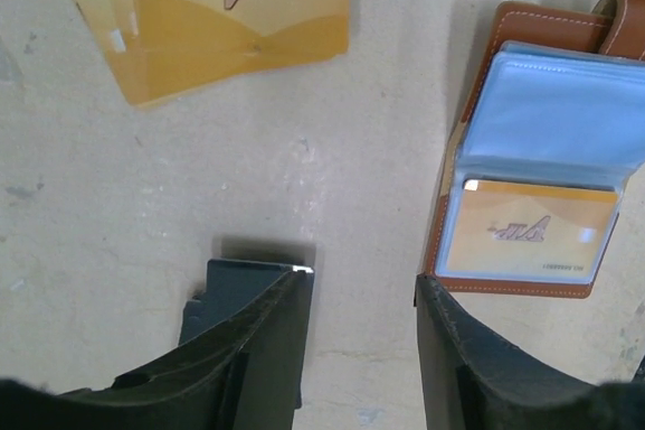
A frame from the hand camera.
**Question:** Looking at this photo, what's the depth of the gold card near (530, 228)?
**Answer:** 255 mm

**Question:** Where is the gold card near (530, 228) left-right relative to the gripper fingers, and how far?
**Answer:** right by 85 mm

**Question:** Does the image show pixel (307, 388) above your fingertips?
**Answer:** no

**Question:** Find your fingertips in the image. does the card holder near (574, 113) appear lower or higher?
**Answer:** higher

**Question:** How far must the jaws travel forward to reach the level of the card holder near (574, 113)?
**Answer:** 90 mm

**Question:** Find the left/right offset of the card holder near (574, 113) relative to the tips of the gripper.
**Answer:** right by 92 mm

